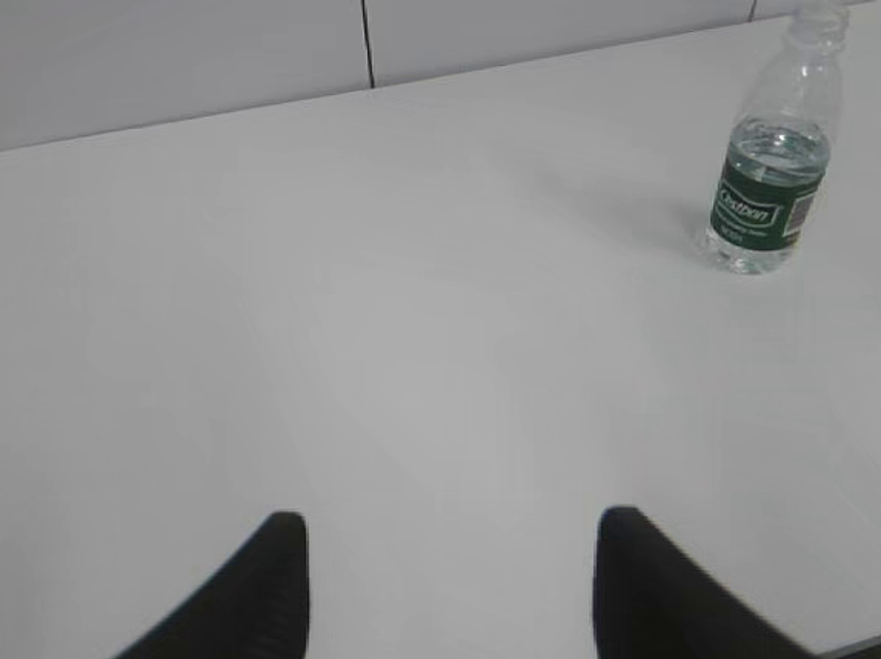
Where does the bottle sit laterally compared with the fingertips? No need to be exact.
For the fingers to line up with the bottle, the hand should shift 202 mm to the right.
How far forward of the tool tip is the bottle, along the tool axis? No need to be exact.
Depth-wise, along the approach, the bottle lies in front of the fingers by 371 mm.
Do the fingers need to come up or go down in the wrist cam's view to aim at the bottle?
To line up on the bottle, the camera view shows the gripper should go up.
